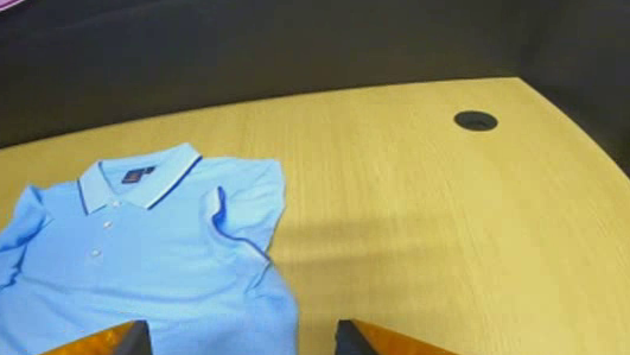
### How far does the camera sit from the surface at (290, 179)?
16.2 inches.

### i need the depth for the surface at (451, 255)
12.1 inches.

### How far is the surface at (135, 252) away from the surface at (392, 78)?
18.8 inches.

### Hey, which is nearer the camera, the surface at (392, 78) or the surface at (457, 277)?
The surface at (457, 277).

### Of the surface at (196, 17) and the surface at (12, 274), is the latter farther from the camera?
No.

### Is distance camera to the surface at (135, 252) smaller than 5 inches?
No.

